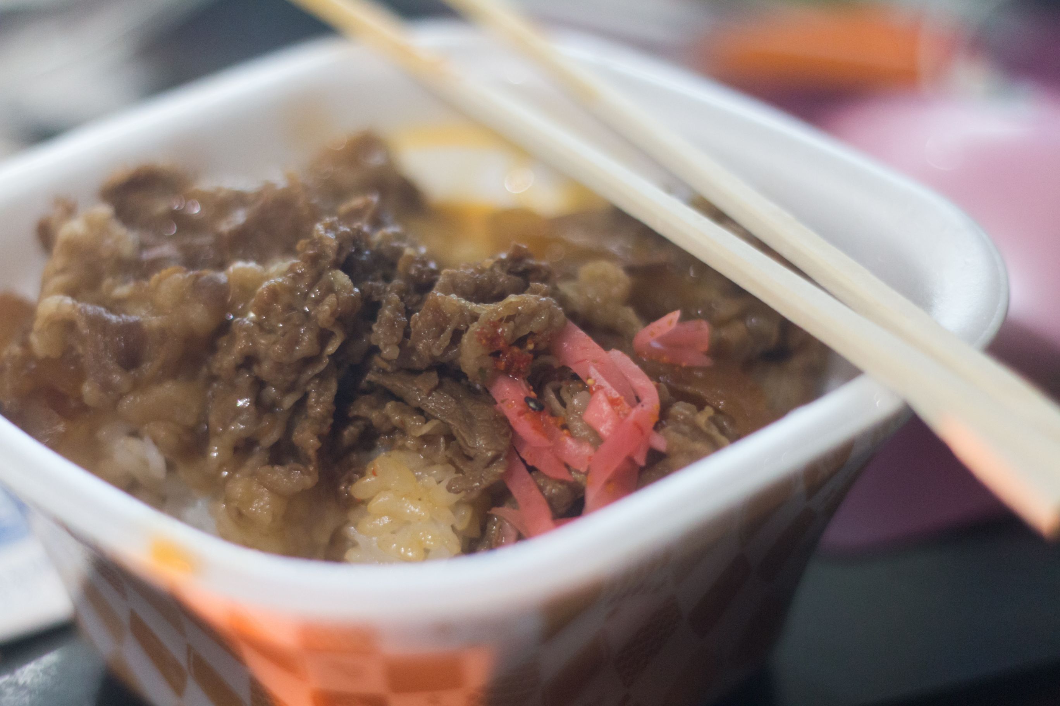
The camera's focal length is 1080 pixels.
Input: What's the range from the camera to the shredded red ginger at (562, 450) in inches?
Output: 6.4
